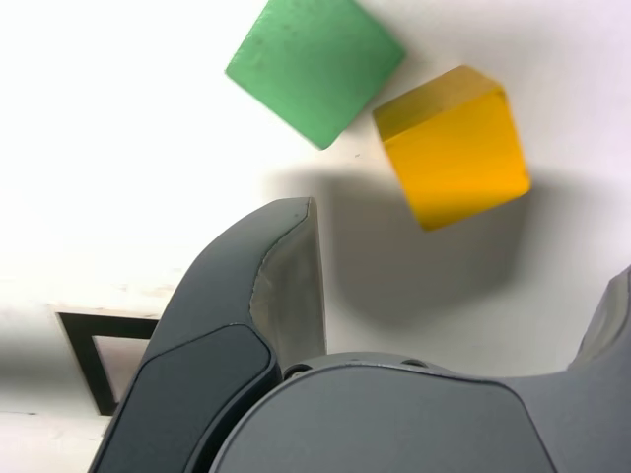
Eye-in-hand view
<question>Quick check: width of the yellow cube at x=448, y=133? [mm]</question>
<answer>38</answer>
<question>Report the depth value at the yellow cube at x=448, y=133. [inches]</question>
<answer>4.8</answer>
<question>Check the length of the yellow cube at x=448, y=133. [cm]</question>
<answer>5.4</answer>
